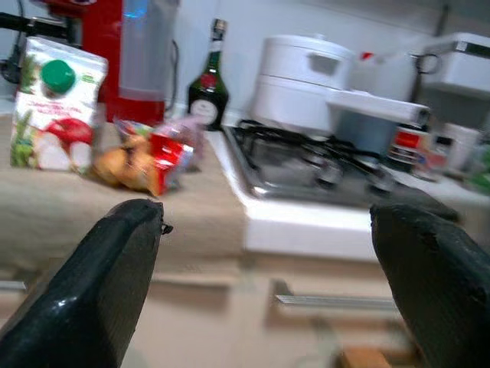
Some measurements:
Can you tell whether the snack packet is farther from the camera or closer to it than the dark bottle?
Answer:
Closer
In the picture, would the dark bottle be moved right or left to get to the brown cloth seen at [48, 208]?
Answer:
Left
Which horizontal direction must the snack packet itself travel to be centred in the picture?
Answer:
Right
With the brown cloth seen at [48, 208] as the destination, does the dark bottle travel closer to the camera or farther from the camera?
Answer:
Closer
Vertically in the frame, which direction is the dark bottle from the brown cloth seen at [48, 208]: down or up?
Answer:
Up
